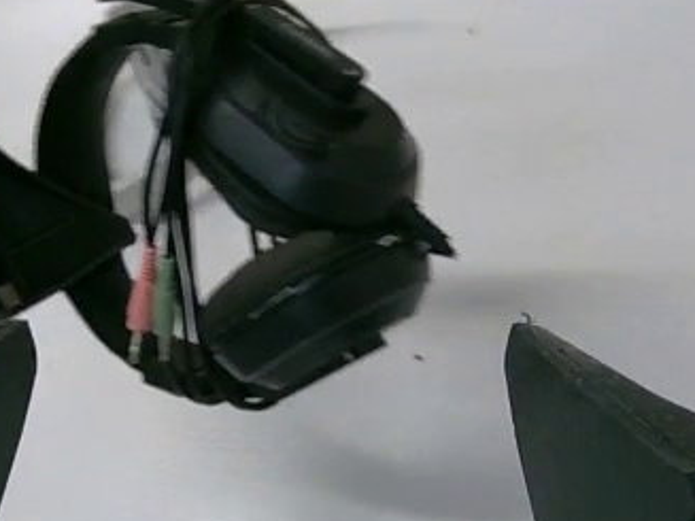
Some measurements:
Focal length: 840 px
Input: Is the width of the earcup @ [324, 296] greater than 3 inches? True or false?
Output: false
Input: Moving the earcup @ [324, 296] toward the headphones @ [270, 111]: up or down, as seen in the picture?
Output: up
